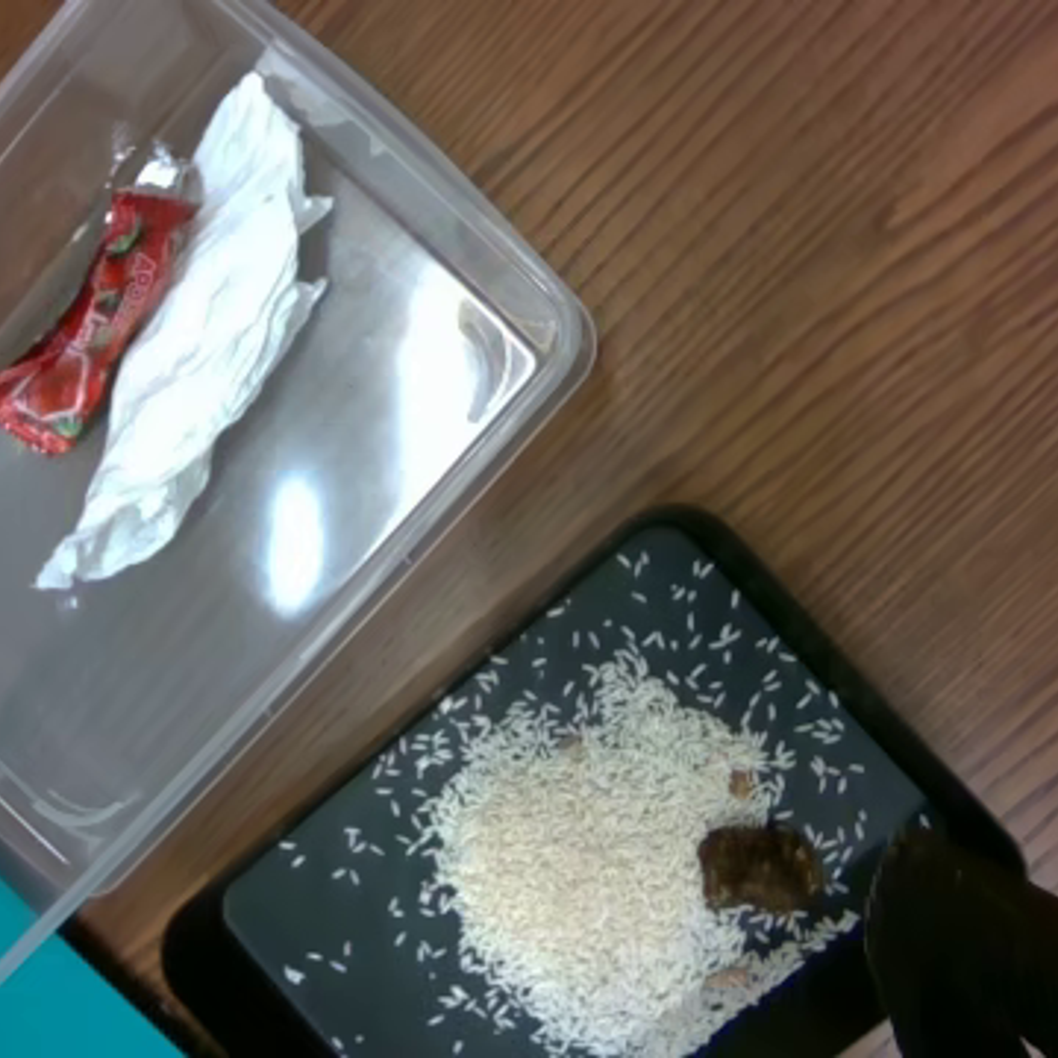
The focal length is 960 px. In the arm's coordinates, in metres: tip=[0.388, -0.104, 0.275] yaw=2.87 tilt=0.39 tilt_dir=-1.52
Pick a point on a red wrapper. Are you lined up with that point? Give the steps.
Red wrapper: pixel (42, 398)
Spot straight below the gripper: (506, 568)
Gap right in the image ≈ -0.181 m
Gap up in the image ≈ 0.067 m
Image right, in the arm's axes = (cos(yaw), sin(yaw)) = (cos(2.87), sin(2.87)) = (-0.963, 0.268)
Image up, in the arm's axes = (-sin(yaw), cos(yaw)) = (-0.268, -0.963)
Move = gap right * image right + gap up * image up = -0.181 * (-0.963, 0.268) + 0.067 * (-0.268, -0.963) = (0.156, -0.113) m
Goal = tip + move = (0.388, -0.104) + (0.156, -0.113) = (0.544, -0.217) m
Distance to move = sqrt(0.156^2 + (-0.113)^2) = 0.193 m
Lined up (within 0.02 m)? 0.193 >= 0.02, so no
